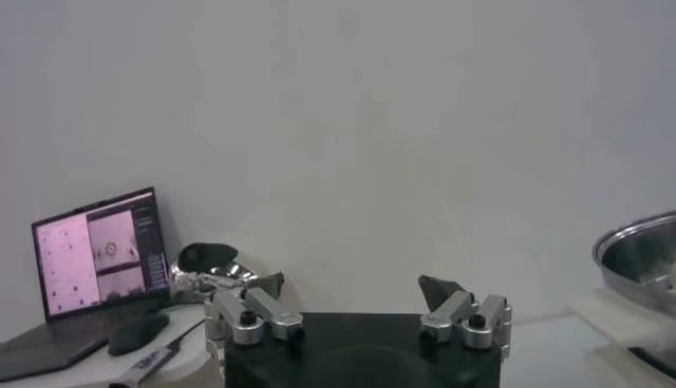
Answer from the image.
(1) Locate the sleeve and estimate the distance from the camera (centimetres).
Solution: Can't see any sleeve
(2) Find the distance between the spot at (188, 359) and the camera. Answer in centimetres.
Solution: Approximately 42.7 centimeters
(3) What's the camera's distance to the laptop? Answer in centimetres.
Solution: Approximately 78.7 centimeters
